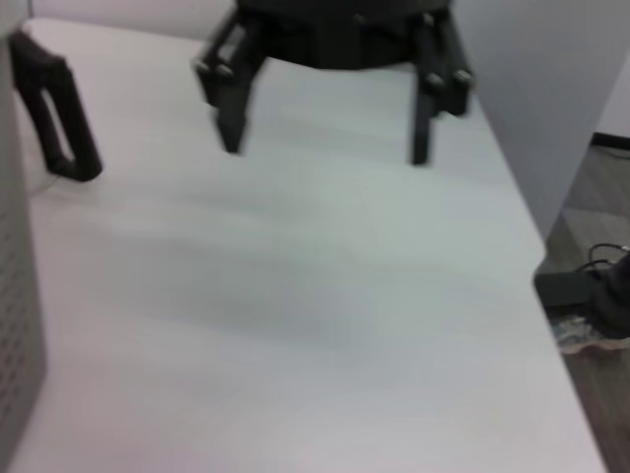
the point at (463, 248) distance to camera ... 0.476 m.
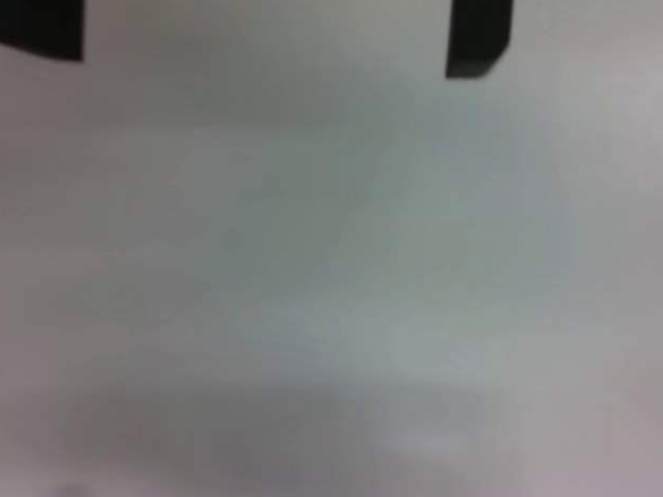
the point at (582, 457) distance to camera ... 0.202 m.
